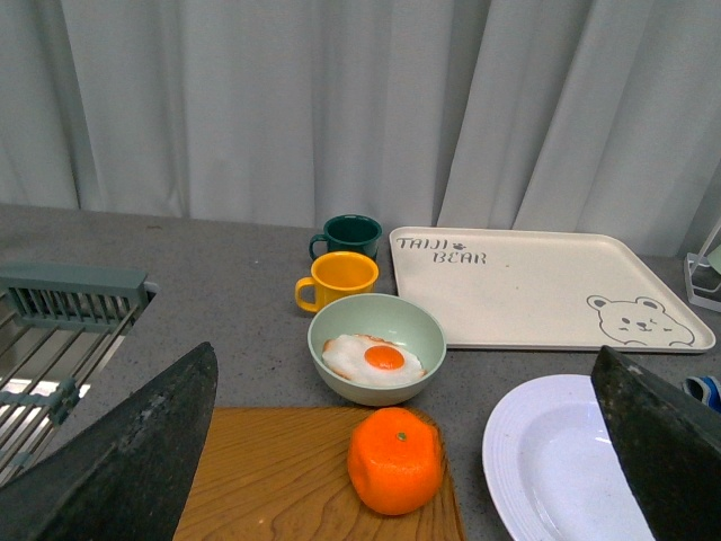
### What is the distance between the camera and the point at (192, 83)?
Approx. 618 millimetres

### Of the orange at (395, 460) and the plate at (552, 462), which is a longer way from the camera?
The plate

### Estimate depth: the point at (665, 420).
Approx. 77 millimetres

